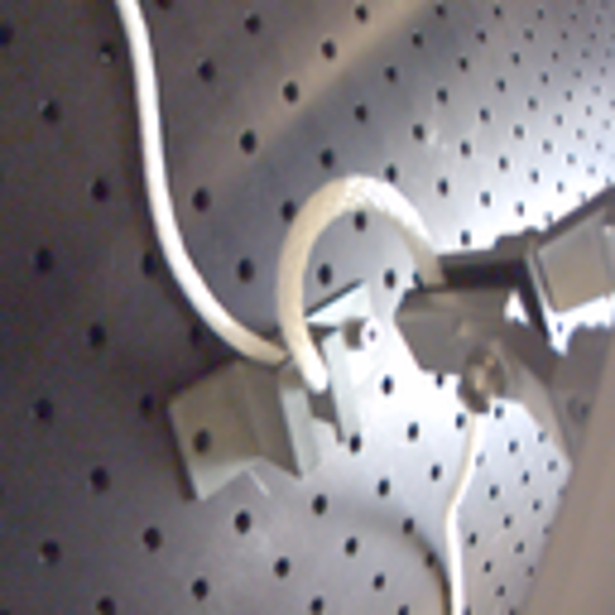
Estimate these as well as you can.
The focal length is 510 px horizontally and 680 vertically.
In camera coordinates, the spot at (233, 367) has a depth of 17.5 centimetres.
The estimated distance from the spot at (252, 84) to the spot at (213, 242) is 4.7 centimetres.
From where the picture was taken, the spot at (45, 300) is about 14.1 centimetres away.
